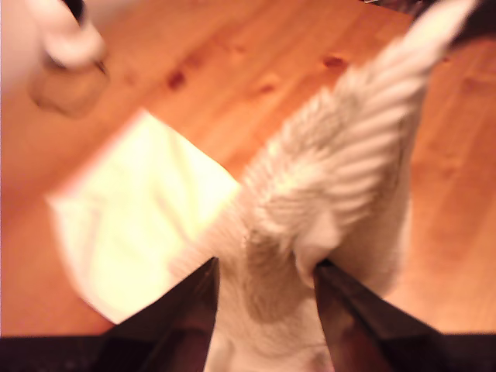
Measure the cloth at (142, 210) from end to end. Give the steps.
Actual size ≈ 20.0 cm
Endpoints: (70, 277), (204, 154)
Size in the image = √((204 - 70)² + (277 - 154)²) = 182 px
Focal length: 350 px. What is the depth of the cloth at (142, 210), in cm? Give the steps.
Depth = focal length · actual size / size in the image = 350 · 20.0 / 182 = 38.5 cm
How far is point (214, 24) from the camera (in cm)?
58.2
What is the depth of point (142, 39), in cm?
57.8
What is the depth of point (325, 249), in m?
0.110
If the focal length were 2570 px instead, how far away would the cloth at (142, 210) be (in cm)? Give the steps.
Depth = focal length · actual size / size in the image = 2570 · 20.0 / 182 = 282.4 cm
